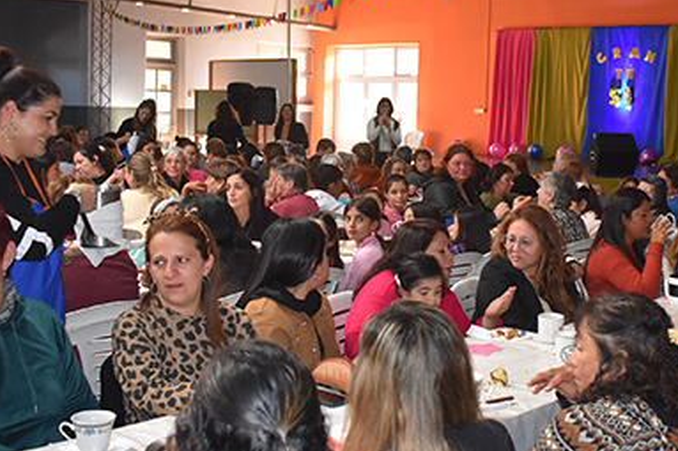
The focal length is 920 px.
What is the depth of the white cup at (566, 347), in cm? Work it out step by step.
Endpoints: (565, 329), (564, 364)
Physical size: about 13.2 cm
Size in pixels = sqrt((565 - 564)^2 + (364 - 329)^2) = 35 px
Depth = focal length * physical size / size in pixels = 920 * 13.2 / 35 = 347.0 cm
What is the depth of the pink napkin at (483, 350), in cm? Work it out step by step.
Endpoints: (469, 349), (502, 349)
Physical size: about 12.5 cm
Size in pixels = 502 - 469 = 33 px
Depth = focal length * physical size / size in pixels = 920 * 12.5 / 33 = 348.5 cm
